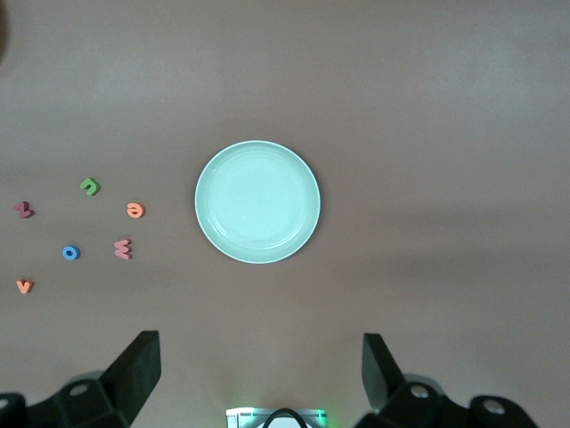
Q: is the blue plate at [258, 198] left of the jaws
(yes/no)
A: Yes.
Q: how far till the fingertips are even with the blue plate
(Unit: inches)
A: 15.9
Q: Give the up/down error between the gripper's forward axis and the blue plate, measured in the wrist camera view. (Unit: inches) Positive means down.
A: -1.6
